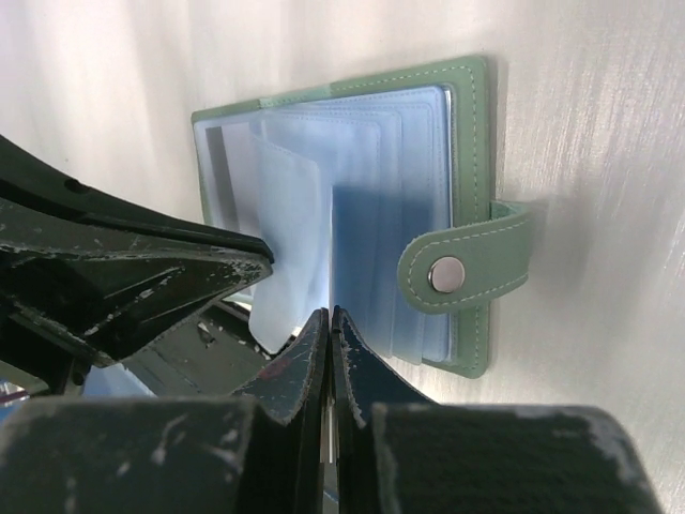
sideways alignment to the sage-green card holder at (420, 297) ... 2.3 centimetres right.
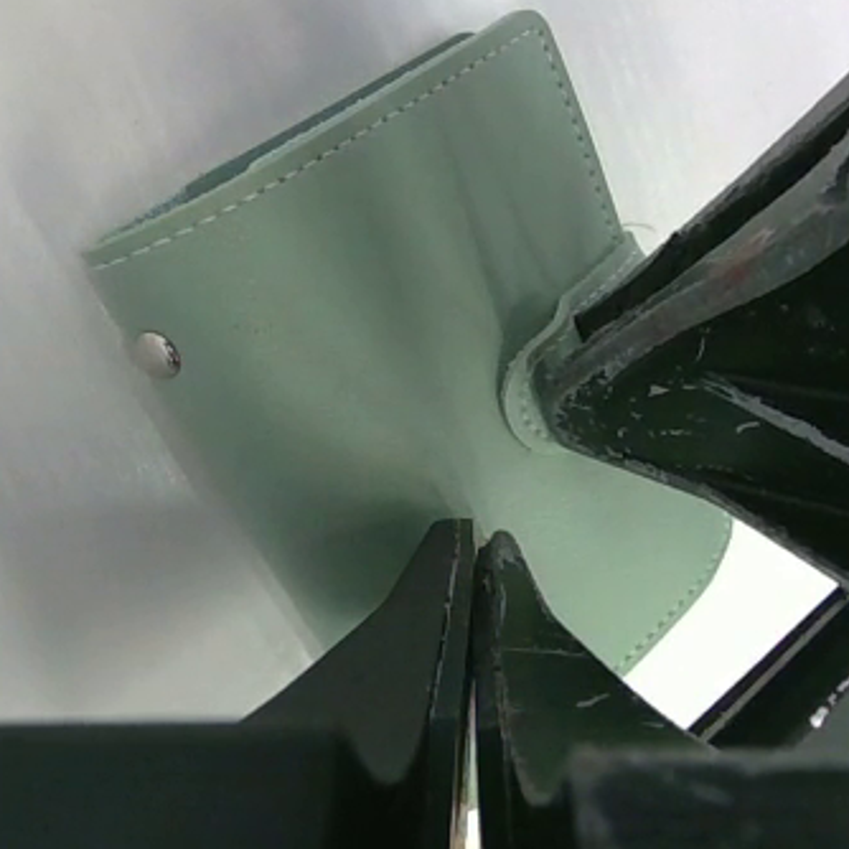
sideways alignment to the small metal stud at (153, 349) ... 4.2 centimetres left.
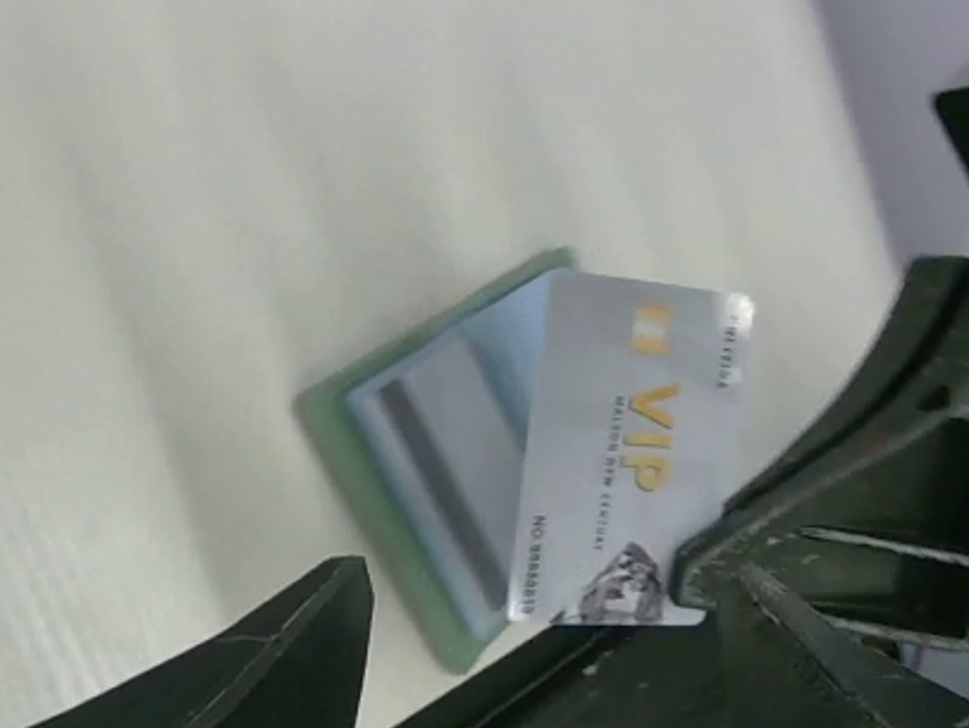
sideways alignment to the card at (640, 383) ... 2.3 centimetres right.
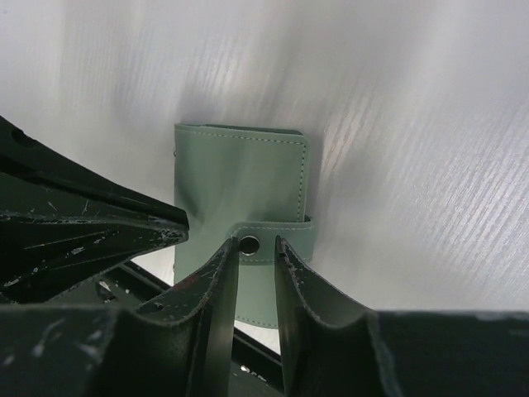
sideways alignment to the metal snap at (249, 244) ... 0.4 centimetres left.
